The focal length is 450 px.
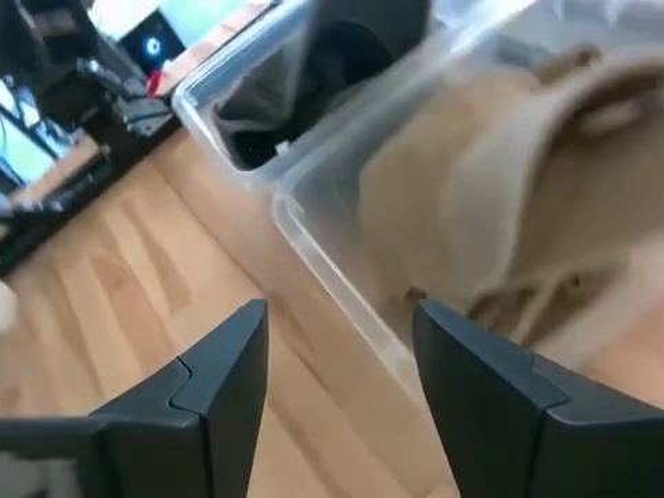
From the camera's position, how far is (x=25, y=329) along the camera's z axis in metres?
0.54

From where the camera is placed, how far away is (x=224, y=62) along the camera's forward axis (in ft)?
1.28

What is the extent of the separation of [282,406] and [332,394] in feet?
0.14

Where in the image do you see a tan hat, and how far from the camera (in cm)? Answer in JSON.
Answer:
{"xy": [516, 208], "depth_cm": 19.2}

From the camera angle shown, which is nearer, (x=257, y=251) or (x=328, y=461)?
(x=328, y=461)

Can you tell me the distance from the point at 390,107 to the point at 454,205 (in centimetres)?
10.7

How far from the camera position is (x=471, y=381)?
81 millimetres

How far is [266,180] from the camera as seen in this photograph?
30.0 cm

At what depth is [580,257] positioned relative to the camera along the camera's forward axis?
0.21m

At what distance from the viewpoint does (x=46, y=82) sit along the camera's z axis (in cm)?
52.1

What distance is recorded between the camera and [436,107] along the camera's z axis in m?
0.28

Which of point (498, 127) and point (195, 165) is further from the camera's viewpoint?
point (195, 165)

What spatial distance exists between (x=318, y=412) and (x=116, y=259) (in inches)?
13.60

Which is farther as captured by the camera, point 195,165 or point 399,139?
point 195,165

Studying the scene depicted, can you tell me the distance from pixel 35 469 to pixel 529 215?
0.24 meters

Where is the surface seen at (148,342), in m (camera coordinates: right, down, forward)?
(-0.192, 0.098, 0.461)

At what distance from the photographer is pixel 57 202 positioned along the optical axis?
618mm

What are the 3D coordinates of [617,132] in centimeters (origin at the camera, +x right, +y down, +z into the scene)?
(13.5, -5.5, 22.0)
